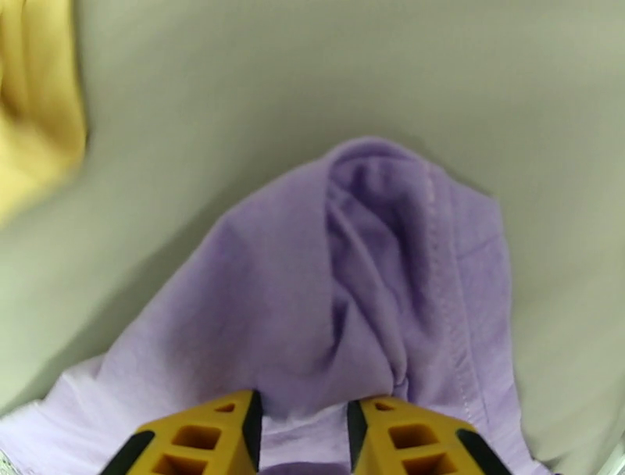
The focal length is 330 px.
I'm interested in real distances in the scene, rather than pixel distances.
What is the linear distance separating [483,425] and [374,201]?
0.087 metres

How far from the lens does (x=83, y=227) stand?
0.084 metres

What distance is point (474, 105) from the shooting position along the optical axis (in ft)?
0.210

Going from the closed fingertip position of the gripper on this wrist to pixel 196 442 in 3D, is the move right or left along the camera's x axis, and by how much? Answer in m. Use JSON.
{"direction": "left", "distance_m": 0.032}

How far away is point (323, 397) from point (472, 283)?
4.9 centimetres

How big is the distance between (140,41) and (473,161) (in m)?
0.090

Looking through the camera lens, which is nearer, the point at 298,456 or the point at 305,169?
the point at 305,169

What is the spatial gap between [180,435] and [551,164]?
11.4 cm

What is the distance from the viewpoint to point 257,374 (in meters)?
0.085

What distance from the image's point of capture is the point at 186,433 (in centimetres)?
6.5

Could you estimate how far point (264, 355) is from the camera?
0.272ft

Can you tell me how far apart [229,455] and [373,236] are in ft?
0.192

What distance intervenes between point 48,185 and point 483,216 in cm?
13.1

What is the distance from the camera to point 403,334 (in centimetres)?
7.9

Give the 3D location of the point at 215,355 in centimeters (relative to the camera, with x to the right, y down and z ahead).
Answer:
(-2.6, 3.2, 8.4)

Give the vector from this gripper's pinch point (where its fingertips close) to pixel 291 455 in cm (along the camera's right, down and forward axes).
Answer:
(-0.9, 2.6, 0.7)

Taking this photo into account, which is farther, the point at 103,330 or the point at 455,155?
the point at 103,330

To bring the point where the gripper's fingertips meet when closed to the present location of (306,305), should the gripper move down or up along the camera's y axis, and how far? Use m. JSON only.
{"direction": "up", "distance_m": 0.034}

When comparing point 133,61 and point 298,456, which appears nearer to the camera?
point 133,61

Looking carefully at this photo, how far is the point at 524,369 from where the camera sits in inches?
3.32

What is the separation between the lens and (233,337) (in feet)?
0.272

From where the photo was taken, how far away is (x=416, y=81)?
2.53 inches

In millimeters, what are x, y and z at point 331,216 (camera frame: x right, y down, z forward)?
(5, -5, 72)

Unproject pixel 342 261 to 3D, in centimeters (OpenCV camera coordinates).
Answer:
(0.7, 0.5, 7.5)

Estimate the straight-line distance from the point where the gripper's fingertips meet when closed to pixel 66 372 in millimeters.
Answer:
108
